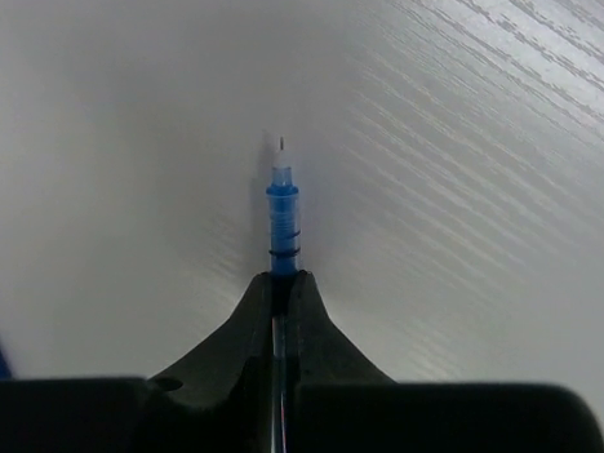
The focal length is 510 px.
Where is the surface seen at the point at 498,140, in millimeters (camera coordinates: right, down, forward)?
(54, -24, 139)

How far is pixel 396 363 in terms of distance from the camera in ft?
0.542

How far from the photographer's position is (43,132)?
146 millimetres

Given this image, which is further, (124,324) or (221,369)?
(124,324)

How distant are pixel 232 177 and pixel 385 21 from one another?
0.059 metres

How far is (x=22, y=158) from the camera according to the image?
150 mm

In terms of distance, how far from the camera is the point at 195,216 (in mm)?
152

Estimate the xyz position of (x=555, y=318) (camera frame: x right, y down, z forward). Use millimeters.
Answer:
(78, 28, 156)

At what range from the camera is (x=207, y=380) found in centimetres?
7.6

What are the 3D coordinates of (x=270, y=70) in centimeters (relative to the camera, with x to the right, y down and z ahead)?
(-0.9, -4.2, 13.6)

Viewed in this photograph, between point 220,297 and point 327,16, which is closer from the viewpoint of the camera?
point 327,16

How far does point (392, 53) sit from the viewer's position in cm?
13.3

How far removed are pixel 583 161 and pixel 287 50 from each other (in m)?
0.087

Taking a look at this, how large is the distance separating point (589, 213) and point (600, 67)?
0.040 m

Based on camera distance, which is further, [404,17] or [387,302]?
[387,302]

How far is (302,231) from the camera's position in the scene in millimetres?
152

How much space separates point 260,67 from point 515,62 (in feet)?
0.221

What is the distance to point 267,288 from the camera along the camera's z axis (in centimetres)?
13.0

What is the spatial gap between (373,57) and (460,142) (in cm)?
3.3

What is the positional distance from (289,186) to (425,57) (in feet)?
0.164

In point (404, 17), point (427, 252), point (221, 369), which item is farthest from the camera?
point (427, 252)

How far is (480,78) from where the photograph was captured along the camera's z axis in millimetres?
134

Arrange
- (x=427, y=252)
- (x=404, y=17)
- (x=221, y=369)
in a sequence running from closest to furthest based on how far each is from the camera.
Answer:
(x=221, y=369) → (x=404, y=17) → (x=427, y=252)
